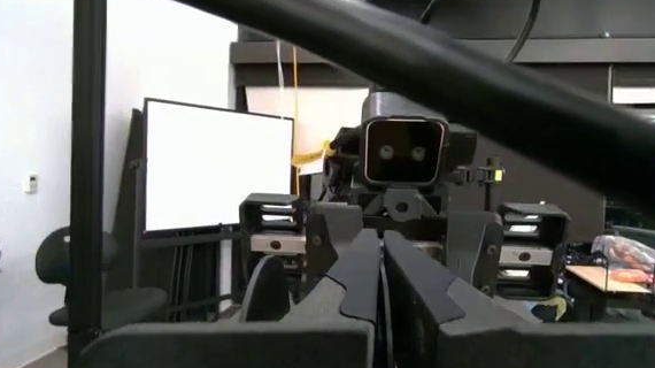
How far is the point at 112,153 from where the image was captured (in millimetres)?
2776

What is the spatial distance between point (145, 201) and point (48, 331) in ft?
3.424

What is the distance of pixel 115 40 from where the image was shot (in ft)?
9.175

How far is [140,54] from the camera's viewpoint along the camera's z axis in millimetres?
2925

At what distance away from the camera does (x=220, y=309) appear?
3199 millimetres

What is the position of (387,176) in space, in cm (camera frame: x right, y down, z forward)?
(3.7, -0.5, 22.5)

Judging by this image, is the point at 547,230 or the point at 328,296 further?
the point at 547,230

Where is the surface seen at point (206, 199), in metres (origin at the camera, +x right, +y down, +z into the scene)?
(-0.881, 0.112, 2.752)

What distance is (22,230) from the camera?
2.340 m

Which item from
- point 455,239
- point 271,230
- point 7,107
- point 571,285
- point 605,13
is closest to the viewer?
point 455,239

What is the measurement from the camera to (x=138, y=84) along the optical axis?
2907 millimetres

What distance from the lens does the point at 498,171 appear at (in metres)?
1.220

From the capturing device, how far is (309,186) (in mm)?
3395

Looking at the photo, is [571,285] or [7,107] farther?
[7,107]

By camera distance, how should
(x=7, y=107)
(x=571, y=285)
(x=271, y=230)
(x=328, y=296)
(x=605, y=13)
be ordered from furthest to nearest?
(x=605, y=13), (x=7, y=107), (x=571, y=285), (x=271, y=230), (x=328, y=296)

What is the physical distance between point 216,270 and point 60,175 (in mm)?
1275

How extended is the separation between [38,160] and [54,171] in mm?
112

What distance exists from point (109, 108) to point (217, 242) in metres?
1.268

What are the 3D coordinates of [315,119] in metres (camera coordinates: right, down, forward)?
(-0.103, -0.582, 3.334)

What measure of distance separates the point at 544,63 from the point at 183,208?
3038 mm

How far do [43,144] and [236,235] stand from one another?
4.512 ft

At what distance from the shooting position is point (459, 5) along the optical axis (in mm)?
3039

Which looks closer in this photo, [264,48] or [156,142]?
[156,142]
